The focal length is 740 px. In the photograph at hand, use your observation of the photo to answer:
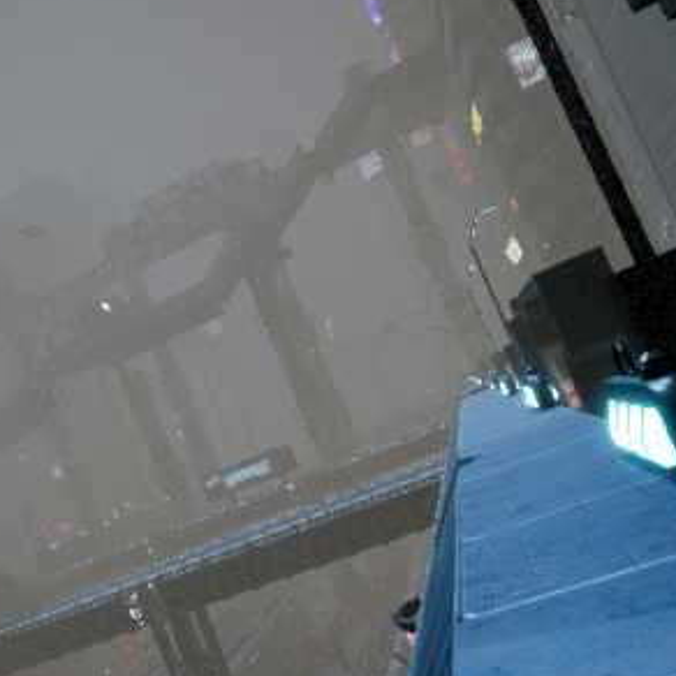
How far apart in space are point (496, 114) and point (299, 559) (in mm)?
35678

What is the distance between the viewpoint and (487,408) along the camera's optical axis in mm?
14027

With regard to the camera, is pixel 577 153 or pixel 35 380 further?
pixel 35 380

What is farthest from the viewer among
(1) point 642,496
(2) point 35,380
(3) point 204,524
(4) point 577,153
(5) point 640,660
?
(2) point 35,380

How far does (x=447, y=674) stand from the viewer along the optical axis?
2.16 m

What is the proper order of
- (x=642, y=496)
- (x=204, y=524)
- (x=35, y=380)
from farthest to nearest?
(x=35, y=380) → (x=204, y=524) → (x=642, y=496)

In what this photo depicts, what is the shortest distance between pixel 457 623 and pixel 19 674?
6379 centimetres

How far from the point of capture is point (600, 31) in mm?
31624

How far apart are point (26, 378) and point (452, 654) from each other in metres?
69.8

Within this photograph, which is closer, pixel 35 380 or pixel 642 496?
pixel 642 496

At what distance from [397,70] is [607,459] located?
6123 cm

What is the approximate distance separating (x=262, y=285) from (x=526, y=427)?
61061 mm

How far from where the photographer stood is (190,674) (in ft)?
91.2

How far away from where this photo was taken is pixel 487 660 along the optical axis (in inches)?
80.6

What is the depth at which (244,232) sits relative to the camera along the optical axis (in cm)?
6390

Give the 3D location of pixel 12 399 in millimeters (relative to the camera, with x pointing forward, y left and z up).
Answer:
(66589, 31240, -5900)

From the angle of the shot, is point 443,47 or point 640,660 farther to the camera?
point 443,47

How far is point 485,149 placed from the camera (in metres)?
81.1

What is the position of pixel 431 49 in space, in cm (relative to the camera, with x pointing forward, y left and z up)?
(6146, -656, 2187)

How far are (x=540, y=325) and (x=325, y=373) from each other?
61868 mm

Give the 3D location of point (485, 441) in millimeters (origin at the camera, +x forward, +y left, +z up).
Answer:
(8199, -1502, -1141)

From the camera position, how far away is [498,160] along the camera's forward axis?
5687 centimetres

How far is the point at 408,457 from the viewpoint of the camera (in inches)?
2227
